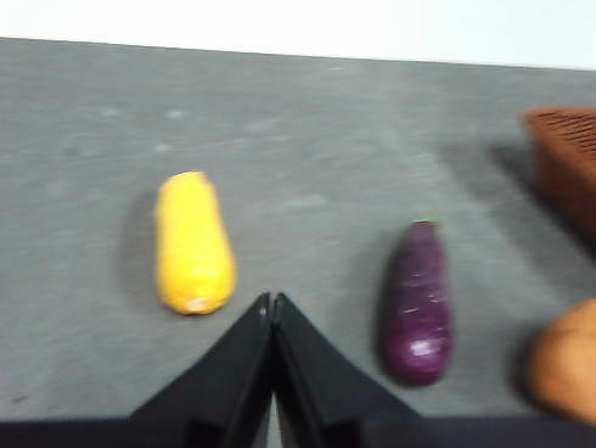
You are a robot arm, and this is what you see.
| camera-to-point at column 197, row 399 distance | 8.5 centimeters. |
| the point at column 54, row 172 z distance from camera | 43.5 centimeters. |
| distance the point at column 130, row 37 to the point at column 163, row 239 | 43.4 centimeters. |
